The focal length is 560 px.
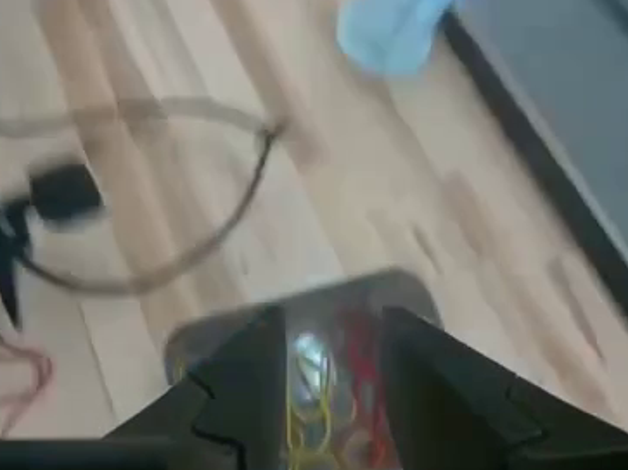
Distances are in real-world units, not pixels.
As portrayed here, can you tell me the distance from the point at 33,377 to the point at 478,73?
52.0cm

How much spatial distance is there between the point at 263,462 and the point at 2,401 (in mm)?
417

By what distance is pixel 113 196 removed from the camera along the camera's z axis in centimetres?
49.1

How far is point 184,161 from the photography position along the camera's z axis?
20.33 inches

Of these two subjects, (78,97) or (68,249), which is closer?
(68,249)

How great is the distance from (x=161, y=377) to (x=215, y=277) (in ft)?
0.307

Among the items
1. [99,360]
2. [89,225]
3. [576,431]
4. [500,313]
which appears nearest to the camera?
[576,431]

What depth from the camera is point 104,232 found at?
476 millimetres

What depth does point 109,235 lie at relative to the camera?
476mm

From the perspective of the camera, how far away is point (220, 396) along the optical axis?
68mm

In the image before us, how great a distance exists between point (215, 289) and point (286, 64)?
0.253 meters

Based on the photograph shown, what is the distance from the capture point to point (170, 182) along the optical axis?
0.506m

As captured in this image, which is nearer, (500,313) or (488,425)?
(488,425)

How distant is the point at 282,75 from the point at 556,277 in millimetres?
331

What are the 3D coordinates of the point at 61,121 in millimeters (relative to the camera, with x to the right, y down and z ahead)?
(-236, -106, 509)

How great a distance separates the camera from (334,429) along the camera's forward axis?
1.462 ft

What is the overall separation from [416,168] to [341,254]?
0.405 feet

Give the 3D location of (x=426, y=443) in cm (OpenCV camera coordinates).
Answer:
(1.6, 3.1, 8.4)

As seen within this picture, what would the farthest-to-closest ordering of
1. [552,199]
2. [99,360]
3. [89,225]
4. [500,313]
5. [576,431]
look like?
[552,199], [500,313], [89,225], [99,360], [576,431]

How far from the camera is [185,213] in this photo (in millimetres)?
497

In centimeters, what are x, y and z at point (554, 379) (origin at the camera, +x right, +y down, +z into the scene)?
(20.8, 12.6, 50.1)

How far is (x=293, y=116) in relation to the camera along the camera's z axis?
1.830 ft

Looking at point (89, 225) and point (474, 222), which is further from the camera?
point (474, 222)
